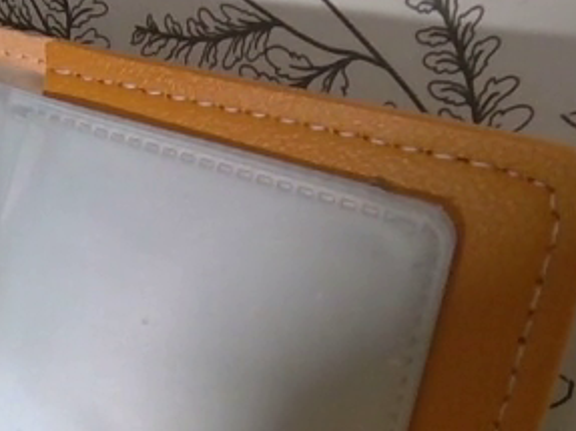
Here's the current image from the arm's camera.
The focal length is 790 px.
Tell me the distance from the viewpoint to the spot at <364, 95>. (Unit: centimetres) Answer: 8.3cm.
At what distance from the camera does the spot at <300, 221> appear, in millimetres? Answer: 78mm.
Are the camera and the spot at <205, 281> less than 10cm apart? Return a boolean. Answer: True
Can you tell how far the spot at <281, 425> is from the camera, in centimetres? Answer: 8.3cm.
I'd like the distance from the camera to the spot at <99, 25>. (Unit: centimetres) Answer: 9.3cm.
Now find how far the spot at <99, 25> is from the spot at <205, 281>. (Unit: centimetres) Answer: 3.4cm.
